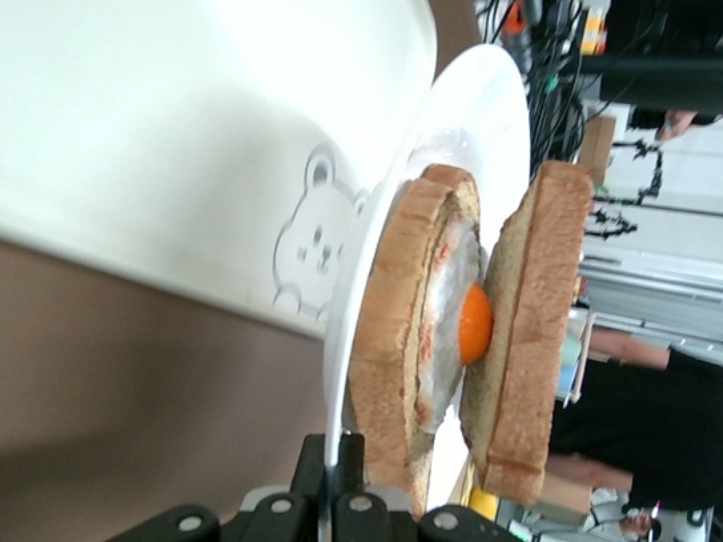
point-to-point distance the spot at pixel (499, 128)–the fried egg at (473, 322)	10.3 centimetres
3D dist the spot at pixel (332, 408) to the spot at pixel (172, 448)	14.4 centimetres
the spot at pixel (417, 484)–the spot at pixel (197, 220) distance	14.4 centimetres
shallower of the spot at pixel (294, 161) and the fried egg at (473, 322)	the fried egg at (473, 322)
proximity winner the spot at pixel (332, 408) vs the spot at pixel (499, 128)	the spot at pixel (332, 408)
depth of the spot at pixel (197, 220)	23.1 centimetres
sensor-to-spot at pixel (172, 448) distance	24.2 centimetres
